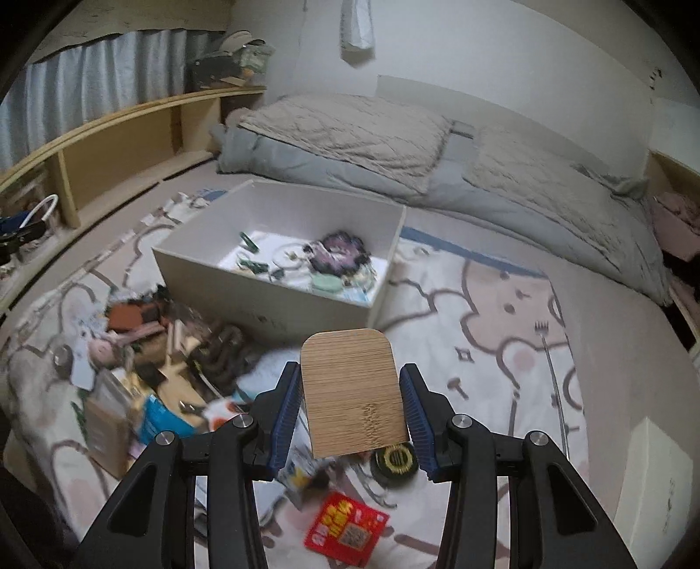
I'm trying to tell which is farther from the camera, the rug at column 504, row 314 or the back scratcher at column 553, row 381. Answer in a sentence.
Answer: That's the rug.
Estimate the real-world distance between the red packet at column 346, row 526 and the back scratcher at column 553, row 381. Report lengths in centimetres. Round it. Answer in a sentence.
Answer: I'd say 36 centimeters.
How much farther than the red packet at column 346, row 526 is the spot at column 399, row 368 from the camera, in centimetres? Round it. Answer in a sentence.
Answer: Depth difference is 15 centimeters.
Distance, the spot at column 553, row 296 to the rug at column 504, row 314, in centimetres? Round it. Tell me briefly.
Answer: Roughly 16 centimeters in a straight line.
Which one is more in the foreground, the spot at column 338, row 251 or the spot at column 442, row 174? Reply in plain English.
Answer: The spot at column 338, row 251, by the look of it.
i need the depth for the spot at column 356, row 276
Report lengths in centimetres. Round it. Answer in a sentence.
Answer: The camera is 45 centimeters from the spot at column 356, row 276.
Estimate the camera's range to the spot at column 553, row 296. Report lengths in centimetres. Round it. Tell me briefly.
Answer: Depth: 45 centimeters.
